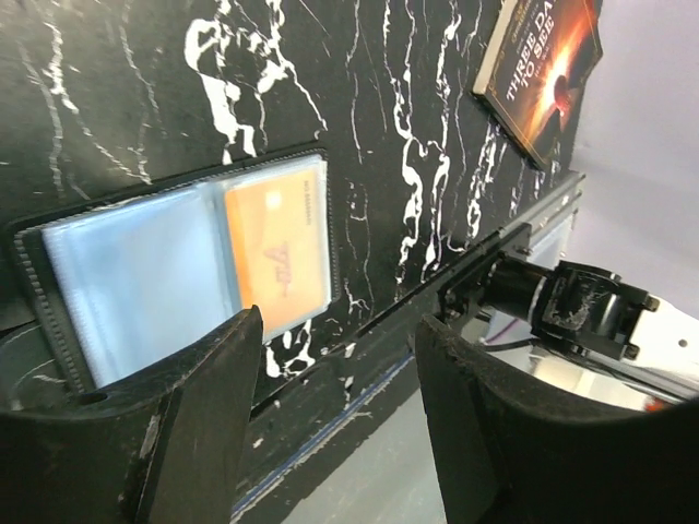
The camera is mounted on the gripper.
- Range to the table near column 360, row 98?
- About 10.1 inches
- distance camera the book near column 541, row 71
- About 16.0 inches
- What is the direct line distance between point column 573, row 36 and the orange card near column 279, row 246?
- About 15.6 inches
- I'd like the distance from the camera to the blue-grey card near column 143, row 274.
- About 7.2 inches
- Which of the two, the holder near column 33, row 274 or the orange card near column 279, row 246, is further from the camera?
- The orange card
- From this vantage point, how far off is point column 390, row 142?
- About 11.5 inches
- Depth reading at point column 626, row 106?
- About 22.1 inches
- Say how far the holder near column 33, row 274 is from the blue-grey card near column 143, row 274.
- About 1.5 inches
